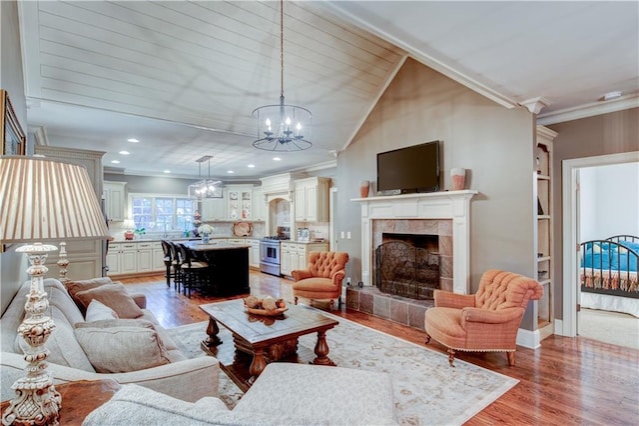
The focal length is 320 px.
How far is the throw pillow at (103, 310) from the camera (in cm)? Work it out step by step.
Opposite edges: (85, 318), (117, 315)
Physical size ≈ 22.6 cm
Size in the image = √((117 - 85)² + (318 - 315)²) = 32 px
Depth = focal length · physical size / size in the image = 320 · 22.6 / 32 = 226.0 cm
